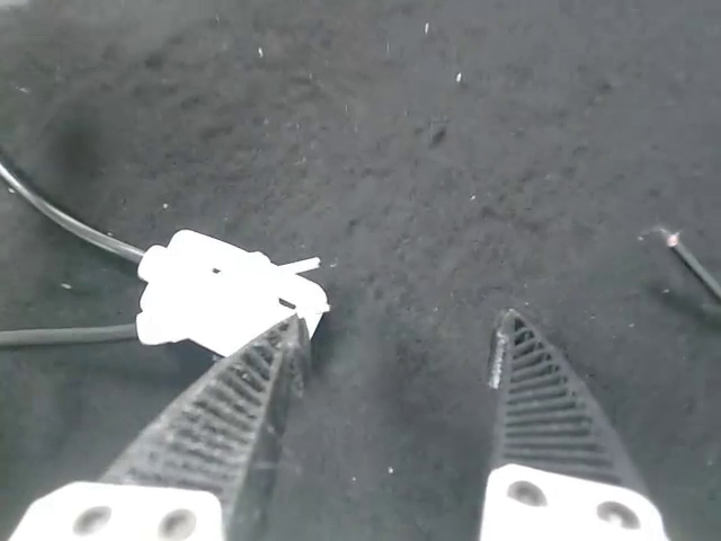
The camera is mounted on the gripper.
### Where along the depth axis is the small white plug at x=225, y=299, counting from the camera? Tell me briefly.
I'd estimate 155 millimeters.

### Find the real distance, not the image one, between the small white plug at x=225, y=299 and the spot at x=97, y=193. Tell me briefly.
About 61 millimeters.

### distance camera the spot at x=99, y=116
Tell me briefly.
Somewhere near 178 millimeters.

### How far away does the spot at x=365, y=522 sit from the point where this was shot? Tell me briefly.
155 millimeters or so.

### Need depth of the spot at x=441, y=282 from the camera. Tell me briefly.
It's 169 millimeters away.

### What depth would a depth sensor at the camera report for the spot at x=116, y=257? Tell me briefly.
About 168 millimeters from the camera.

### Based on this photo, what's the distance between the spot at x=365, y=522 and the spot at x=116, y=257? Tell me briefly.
Roughly 115 millimeters.

